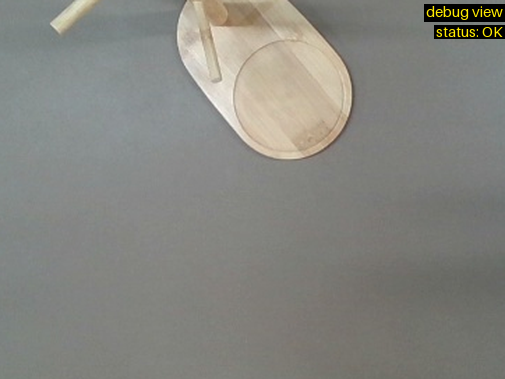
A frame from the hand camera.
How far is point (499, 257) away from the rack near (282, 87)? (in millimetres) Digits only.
311

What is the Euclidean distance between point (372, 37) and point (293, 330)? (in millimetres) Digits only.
345

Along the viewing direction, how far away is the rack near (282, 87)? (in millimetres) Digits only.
598

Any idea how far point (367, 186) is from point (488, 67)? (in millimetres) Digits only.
182

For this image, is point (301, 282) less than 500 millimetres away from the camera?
No.

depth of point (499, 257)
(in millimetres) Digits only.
595

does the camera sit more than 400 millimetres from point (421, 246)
Yes.

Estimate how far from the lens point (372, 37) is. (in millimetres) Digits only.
589

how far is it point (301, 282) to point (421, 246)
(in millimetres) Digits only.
143

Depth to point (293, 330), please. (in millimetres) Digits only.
630

